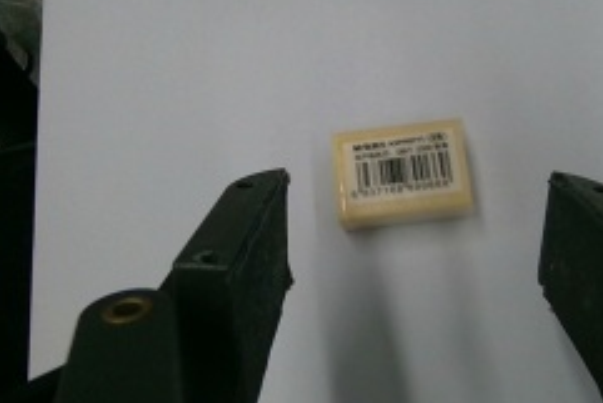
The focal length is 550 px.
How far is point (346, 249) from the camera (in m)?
0.140
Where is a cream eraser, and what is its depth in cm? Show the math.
Pixel: (401, 168)
Endpoints: (337, 182), (466, 165)
Span in pixels = sqrt((466 - 337)**2 + (182 - 165)**2) = 130 px
Real span ~ 3.1 cm
Distance from the camera = focal length * real span / span in pixels = 550 * 3.1 / 130 = 13.1 cm
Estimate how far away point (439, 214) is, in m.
0.134
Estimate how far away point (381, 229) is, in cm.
14.0
